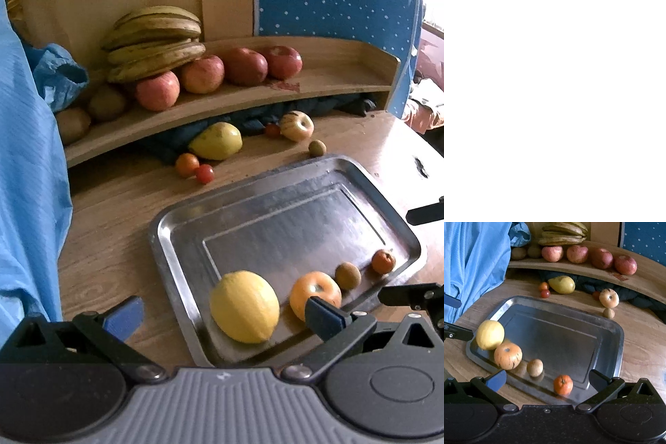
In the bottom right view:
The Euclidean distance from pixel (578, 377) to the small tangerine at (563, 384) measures 4.0 centimeters.
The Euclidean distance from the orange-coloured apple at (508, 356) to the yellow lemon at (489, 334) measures 6.0 centimeters.
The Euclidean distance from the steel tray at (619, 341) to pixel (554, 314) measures 15.5 centimeters.
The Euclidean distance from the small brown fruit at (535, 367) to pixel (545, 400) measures 5.3 centimeters.
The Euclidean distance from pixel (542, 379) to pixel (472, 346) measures 17.0 centimeters.
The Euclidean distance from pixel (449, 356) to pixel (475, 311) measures 15.4 centimeters.
